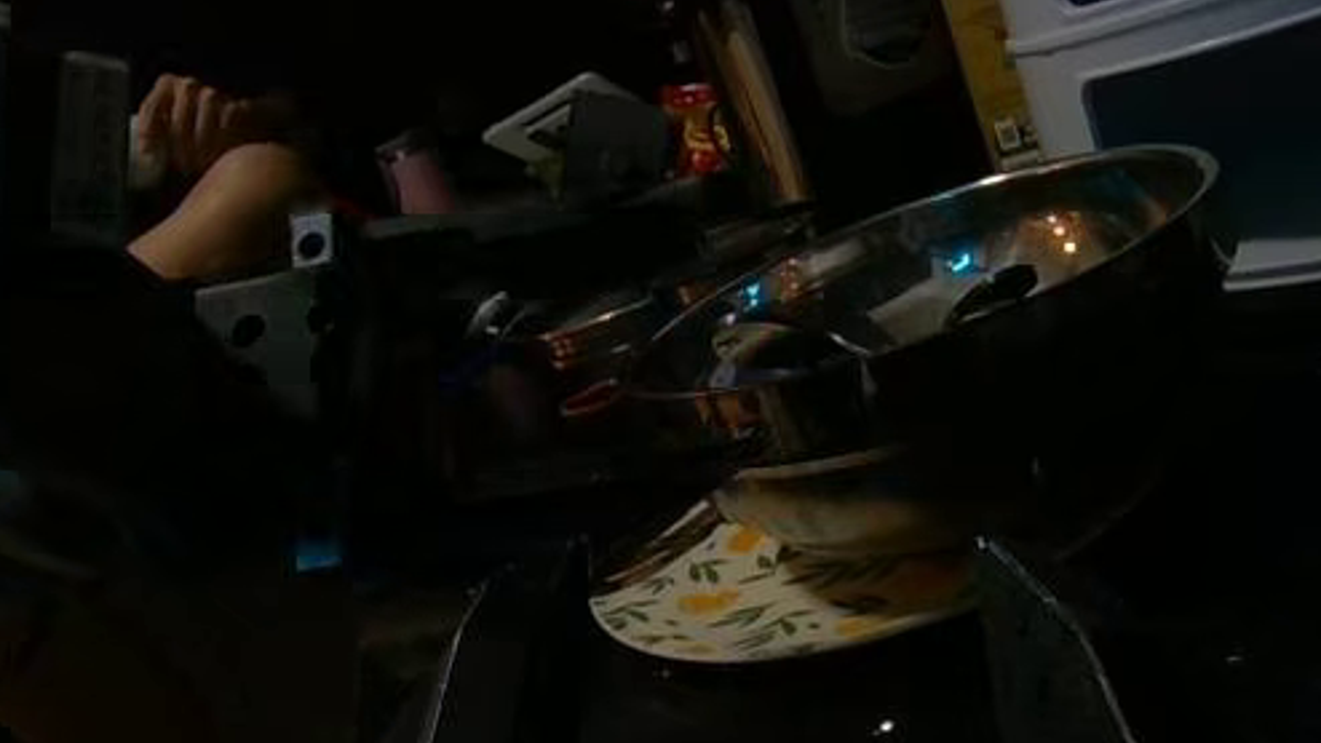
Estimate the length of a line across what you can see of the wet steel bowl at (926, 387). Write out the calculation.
True size: about 12.9 cm
Endpoints: (675, 451), (1204, 318)
Size in pixels = sqrt((1204 - 675)^2 + (451 - 318)^2) = 545 px
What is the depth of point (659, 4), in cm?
68.1
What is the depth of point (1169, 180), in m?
0.300
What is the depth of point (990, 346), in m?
0.231
